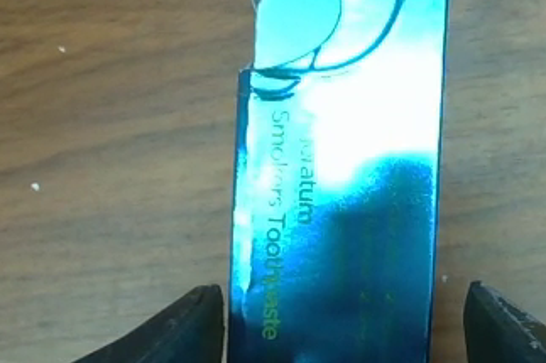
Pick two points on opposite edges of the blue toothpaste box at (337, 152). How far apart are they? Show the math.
Physical span: about 3.8 cm
Edges: (236, 148), (438, 157)
Span in the image = sqrt((438 - 236)^2 + (157 - 148)^2) = 202 px
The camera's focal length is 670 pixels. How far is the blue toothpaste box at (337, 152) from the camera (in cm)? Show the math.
Distance = focal length * physical span / span in the image = 670 * 3.8 / 202 = 12.6 cm
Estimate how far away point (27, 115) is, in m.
0.177
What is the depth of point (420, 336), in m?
0.126
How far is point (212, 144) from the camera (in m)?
0.175
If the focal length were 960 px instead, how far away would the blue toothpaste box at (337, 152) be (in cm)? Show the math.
Distance = focal length * physical span / span in the image = 960 * 3.8 / 202 = 18.1 cm
